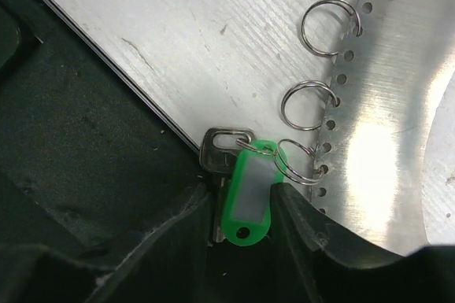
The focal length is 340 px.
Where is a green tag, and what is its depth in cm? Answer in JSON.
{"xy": [245, 219], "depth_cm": 14.6}
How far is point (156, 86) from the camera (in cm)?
14.3
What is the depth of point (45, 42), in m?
0.137
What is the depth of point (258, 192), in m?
0.144
